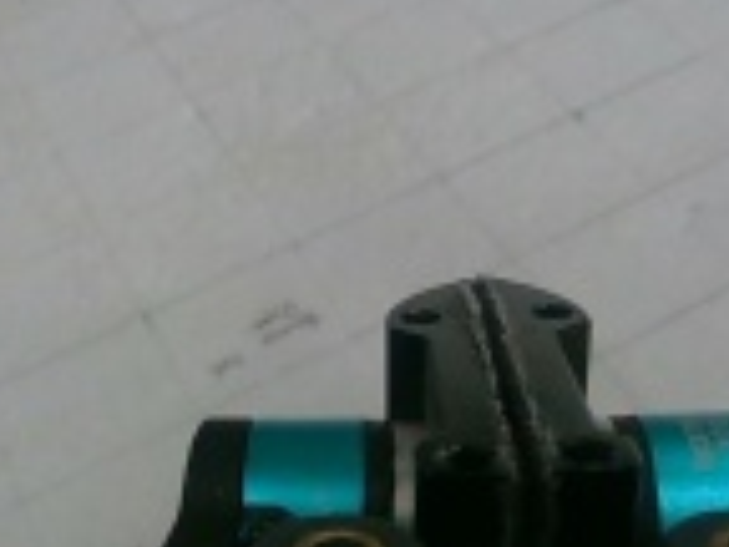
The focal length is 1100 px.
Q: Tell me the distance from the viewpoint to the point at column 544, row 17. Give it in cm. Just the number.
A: 18.3
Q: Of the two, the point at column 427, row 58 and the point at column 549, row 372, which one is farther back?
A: point at column 427, row 58
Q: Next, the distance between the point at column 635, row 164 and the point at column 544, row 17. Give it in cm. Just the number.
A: 3.8
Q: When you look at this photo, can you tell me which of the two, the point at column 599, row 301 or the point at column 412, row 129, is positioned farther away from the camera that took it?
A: point at column 412, row 129
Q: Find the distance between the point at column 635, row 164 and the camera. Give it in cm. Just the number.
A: 15.8
